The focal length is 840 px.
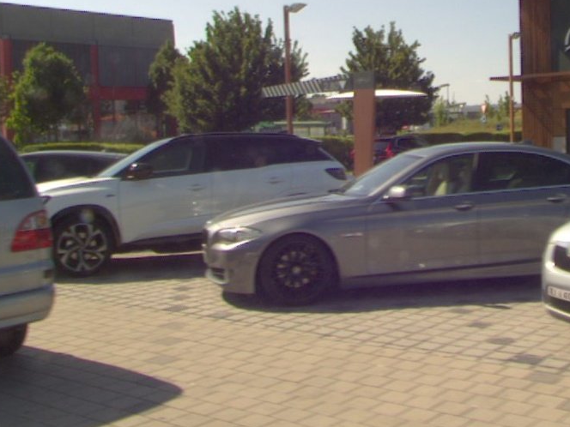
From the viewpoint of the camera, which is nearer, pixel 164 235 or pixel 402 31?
pixel 164 235

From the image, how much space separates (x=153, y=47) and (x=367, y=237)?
71980mm

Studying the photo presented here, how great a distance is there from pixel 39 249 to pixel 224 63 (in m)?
26.7

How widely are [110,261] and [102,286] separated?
1102 mm

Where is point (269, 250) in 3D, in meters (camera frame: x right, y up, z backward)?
(-0.13, -0.32, -7.76)

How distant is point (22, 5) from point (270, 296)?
64681 millimetres

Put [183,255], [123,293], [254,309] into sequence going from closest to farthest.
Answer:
[254,309]
[123,293]
[183,255]

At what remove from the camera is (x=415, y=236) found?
795 cm

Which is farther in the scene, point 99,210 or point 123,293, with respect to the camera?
point 99,210

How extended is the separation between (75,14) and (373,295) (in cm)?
6759

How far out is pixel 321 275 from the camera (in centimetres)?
792

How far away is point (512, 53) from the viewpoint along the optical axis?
125ft

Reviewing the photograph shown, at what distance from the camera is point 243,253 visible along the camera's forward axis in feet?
25.6

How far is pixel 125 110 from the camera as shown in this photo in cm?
7529

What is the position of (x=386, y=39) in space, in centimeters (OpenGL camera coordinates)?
(495, 810, -4022)

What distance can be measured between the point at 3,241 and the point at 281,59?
28261 millimetres

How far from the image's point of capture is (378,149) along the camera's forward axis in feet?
91.3

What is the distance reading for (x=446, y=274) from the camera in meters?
8.03

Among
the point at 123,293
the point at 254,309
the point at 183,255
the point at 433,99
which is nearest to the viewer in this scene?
the point at 254,309

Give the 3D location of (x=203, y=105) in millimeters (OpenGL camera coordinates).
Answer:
(-3058, 4017, -32323)

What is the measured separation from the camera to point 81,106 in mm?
71897

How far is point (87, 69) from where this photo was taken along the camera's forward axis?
72.3 m

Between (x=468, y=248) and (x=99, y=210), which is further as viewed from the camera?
(x=99, y=210)
